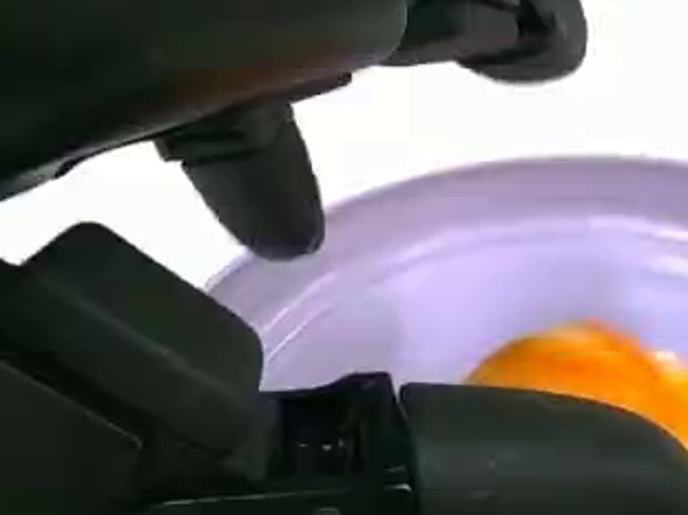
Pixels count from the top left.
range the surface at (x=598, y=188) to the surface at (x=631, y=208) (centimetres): 1
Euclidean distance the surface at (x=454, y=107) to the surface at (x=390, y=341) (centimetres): 17
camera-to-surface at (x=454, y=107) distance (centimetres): 37
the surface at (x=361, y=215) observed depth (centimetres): 25
